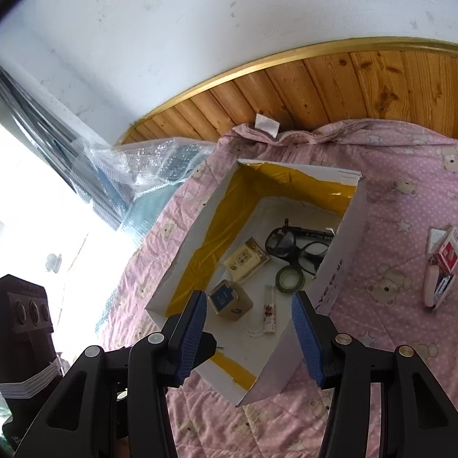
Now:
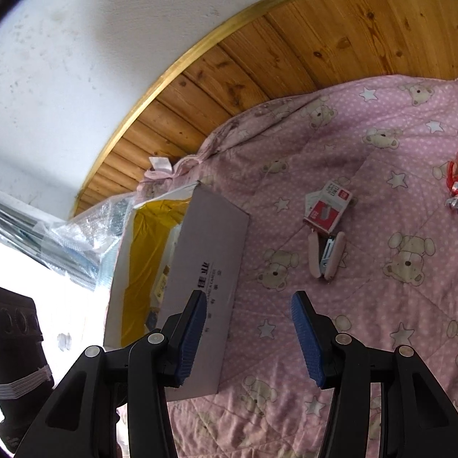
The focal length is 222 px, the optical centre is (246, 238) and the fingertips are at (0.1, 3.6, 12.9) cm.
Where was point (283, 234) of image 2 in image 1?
[401, 254]
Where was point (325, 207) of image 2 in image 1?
[451, 249]
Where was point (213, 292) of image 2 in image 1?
[332, 291]
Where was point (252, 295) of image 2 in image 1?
[357, 302]
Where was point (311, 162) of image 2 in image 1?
[437, 200]
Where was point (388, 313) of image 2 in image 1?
out of view
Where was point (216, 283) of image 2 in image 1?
[337, 282]
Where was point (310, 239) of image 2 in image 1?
[432, 271]
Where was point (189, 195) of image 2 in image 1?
[347, 182]
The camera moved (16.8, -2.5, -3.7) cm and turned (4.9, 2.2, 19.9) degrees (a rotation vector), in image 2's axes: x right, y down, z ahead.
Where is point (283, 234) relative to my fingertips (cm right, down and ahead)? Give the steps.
Match in image 1: (401, 254)
Lens distortion: too large to triangulate
Depth ≈ 32.0 cm
Right of the camera = (x − centre x) × depth ÷ focal length = (283 − 246) × 32.0 ÷ 222 = 5.3 cm
Down from the camera = (y − centre y) × depth ÷ focal length = (234 − 238) × 32.0 ÷ 222 = -0.6 cm
Offset = (right, down, depth) − fingertips = (5.3, -0.6, 32.0) − (0.1, 3.6, 12.9) = (5.2, -4.2, 19.1) cm
Between the fingers? no
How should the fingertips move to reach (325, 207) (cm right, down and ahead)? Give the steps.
Match in image 1: (451, 249)
Lens distortion: too large to triangulate
Depth ≈ 25.3 cm
Right of the camera ≈ 9.5 cm
Down from the camera ≈ -3.7 cm
Offset = (right, down, depth) − fingertips = (9.5, -3.7, 25.3) − (0.1, 3.6, 12.9) = (9.4, -7.3, 12.4) cm
Between the fingers? no
